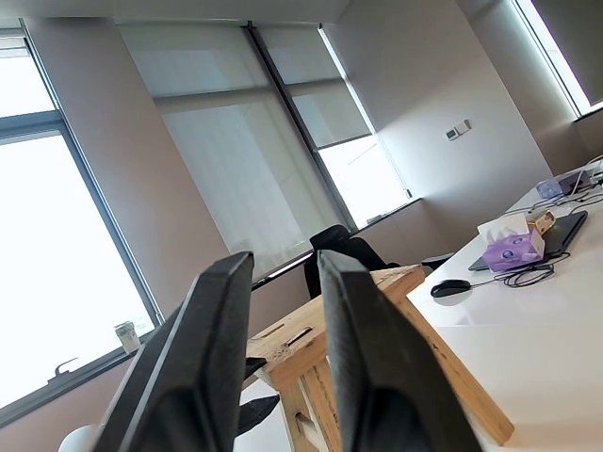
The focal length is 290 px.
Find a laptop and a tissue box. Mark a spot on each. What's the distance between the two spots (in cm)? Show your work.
Laptop: pixel (560, 235), depth ≈ 75.6 cm
Tissue box: pixel (518, 250), depth ≈ 71.2 cm
Difference in the image plane ≈ 15.1 cm
Depth difference = 75.6 − 71.2 = 4.4 cm
Straight-line distance = √(difference in the image plane² + depth difference²) = √(15.1² + 4.4²) = 15.7 cm
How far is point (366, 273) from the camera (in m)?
0.076
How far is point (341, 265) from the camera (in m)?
0.081
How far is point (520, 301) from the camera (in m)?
0.595
